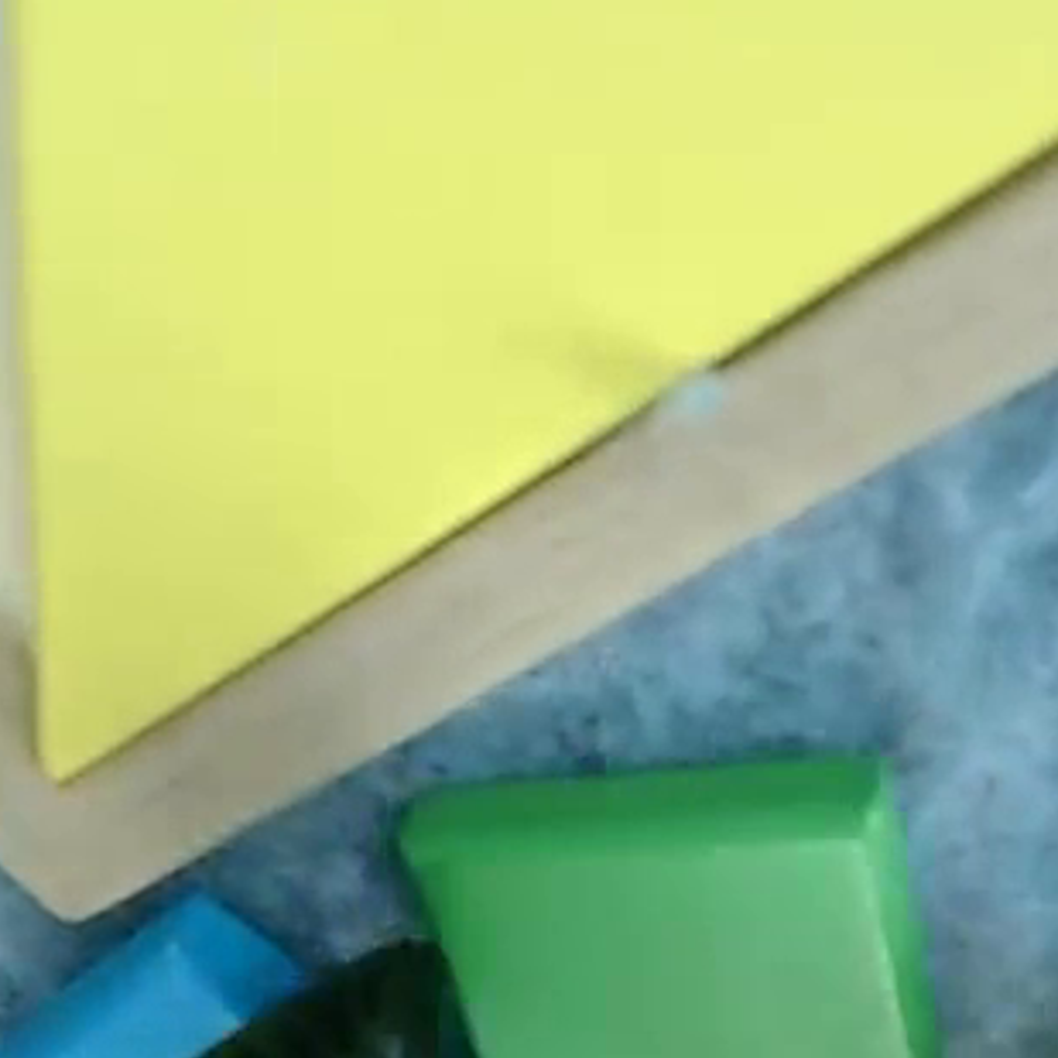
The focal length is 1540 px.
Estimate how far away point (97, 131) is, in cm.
8.2
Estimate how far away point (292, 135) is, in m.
0.081
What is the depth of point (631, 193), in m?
0.080
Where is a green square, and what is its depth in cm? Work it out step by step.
Position in the image: (683, 950)
Edges: (463, 1000), (924, 959)
Size in pixels = √((924 − 463)² + (1000 − 959)²) = 463 px
Actual size ≈ 3.4 cm
Depth = focal length × actual size ÷ size in pixels = 1540 × 3.4 ÷ 463 = 11.3 cm
